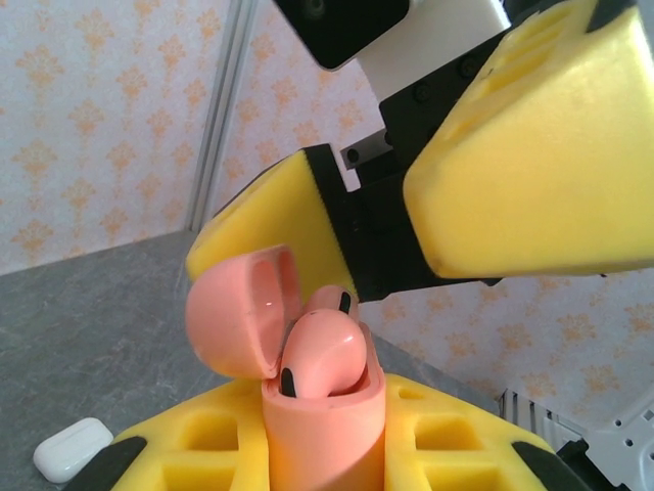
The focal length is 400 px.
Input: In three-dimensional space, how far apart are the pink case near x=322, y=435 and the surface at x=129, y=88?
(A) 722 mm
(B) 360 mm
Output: (A) 722 mm
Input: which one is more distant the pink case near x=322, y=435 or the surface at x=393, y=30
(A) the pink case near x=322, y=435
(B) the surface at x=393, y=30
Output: (B) the surface at x=393, y=30
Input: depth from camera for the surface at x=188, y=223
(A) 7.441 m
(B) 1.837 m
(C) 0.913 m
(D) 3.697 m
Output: (C) 0.913 m
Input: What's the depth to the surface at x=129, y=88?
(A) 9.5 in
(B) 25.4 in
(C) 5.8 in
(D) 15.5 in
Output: (B) 25.4 in
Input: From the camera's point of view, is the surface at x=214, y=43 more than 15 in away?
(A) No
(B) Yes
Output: (B) Yes
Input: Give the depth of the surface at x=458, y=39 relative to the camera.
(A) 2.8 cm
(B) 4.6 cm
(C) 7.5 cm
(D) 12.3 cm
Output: (D) 12.3 cm
